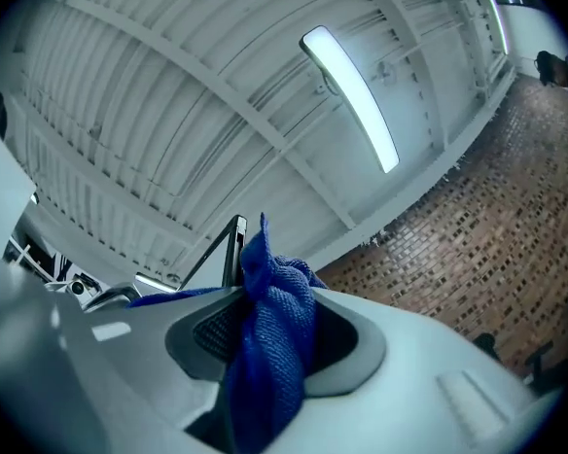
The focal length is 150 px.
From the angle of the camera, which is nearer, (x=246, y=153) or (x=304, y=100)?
(x=304, y=100)

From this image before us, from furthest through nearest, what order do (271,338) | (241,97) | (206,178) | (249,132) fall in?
(206,178), (249,132), (241,97), (271,338)

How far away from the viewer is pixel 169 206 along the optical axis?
1.545 m

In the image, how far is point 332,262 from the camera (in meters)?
1.640

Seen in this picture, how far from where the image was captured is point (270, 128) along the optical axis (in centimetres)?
107.1

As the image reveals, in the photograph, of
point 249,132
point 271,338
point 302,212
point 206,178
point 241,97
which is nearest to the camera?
point 271,338

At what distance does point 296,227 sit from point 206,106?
166.7cm

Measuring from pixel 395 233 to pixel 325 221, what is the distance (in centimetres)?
85.2

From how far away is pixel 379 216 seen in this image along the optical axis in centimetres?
152.0

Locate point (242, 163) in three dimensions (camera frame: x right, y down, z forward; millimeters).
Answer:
(-393, -604, 1296)

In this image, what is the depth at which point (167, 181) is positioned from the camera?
4.273 ft

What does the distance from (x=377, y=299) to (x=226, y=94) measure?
82.95 inches

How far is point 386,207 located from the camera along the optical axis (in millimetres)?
1508

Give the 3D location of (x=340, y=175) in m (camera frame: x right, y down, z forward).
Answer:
(0.600, -0.535, 1.437)

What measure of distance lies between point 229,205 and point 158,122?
112.1cm

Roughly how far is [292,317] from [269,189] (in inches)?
60.91

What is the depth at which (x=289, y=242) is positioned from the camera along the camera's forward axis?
2189 mm

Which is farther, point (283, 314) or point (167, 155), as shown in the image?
point (167, 155)

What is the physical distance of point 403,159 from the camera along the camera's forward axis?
1268 millimetres

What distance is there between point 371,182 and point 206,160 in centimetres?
174.3

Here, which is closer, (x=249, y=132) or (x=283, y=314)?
(x=283, y=314)

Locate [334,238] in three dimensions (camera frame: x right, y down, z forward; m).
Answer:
(0.641, 0.152, 1.836)

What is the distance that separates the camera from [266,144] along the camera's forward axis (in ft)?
3.871
